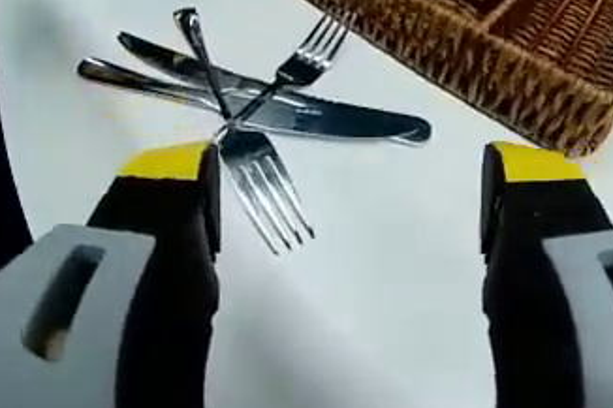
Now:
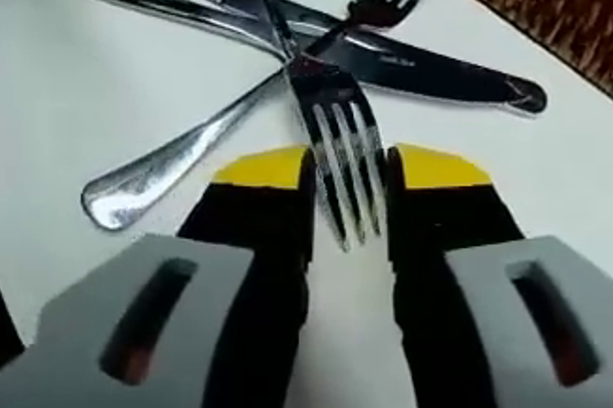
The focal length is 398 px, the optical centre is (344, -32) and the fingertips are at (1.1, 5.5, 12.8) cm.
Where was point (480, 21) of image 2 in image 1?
[383, 69]
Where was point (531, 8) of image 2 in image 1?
[423, 57]
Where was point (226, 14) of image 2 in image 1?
[189, 88]
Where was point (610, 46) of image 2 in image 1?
[488, 83]
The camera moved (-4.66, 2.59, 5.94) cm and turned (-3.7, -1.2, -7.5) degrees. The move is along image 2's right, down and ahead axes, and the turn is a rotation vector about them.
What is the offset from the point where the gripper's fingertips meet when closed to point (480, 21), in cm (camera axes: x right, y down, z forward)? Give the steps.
In image 1: (383, 69)
Lens distortion: small
Corrected for the turn = (383, 69) rotated by (3.7, 1.2, 7.5) degrees = (379, 47)
Shift in x = 379 - 480 = -101 px
Pixels from centre = 379 - 344 = 35 px
Depth = (focal length × move right - pixels from centre × move ahead) / shift = (398 × (-4.66) - 35 × 5.94) / (-101) = (-1854.68 - 207.9) / (-101) = -2062.58 / (-101) = 20.4 cm
Right of the camera ≈ 7.3 cm
Down from the camera ≈ 2.9 cm
From the fingertips = (right, down, depth) - fingertips = (7.3, 2.9, 20.4) - (1.1, 5.5, 12.8) = (6.2, -2.6, 7.6) cm
If I closed now, would that point be between the fingertips? no
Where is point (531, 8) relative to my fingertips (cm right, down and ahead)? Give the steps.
In image 1: (423, 57)
Lens distortion: too large to triangulate
Estimated depth ≈ 18.5 cm
Right of the camera ≈ 9.5 cm
Down from the camera ≈ 2.0 cm
From the fingertips = (right, down, depth) - fingertips = (9.5, 2.0, 18.5) - (1.1, 5.5, 12.8) = (8.4, -3.5, 5.7) cm
If I closed now, would that point be between the fingertips? no
